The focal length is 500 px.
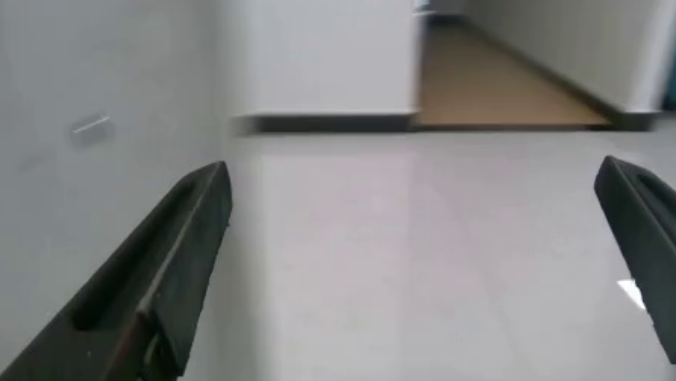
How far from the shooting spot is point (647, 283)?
0.319 ft

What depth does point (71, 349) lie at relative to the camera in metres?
0.078

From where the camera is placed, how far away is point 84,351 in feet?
0.256

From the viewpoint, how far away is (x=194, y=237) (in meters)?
0.106

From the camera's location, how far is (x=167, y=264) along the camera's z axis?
0.095 meters

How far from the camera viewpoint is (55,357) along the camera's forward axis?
0.254ft
